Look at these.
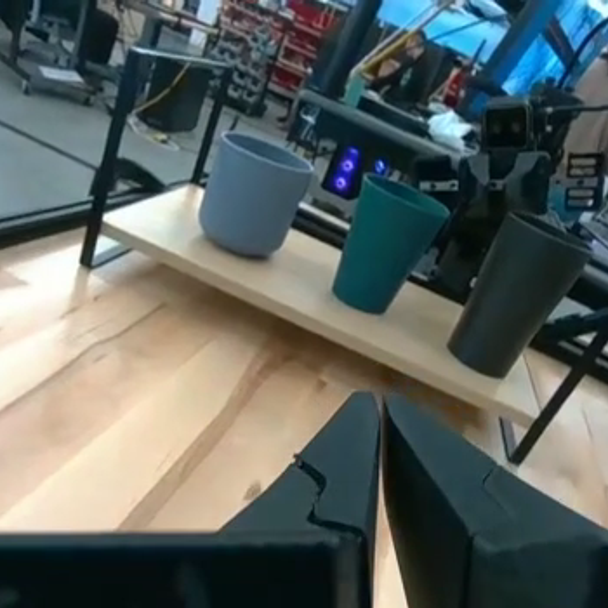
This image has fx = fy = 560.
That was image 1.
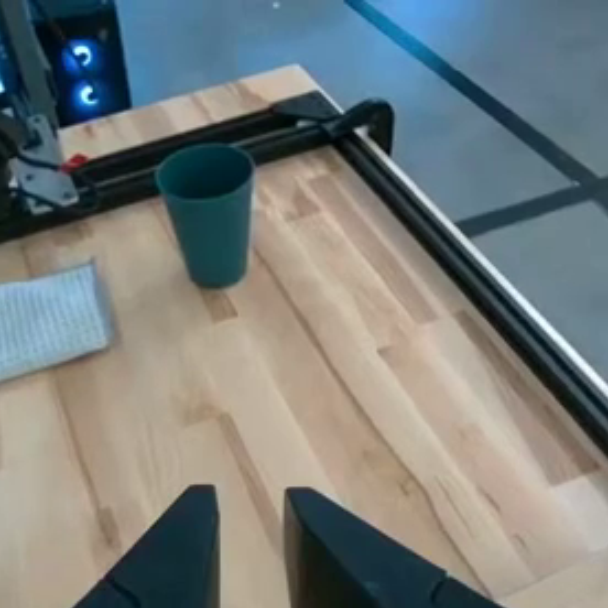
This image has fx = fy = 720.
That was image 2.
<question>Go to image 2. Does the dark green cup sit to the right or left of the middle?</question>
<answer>Left.</answer>
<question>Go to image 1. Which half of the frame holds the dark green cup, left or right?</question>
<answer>Right.</answer>
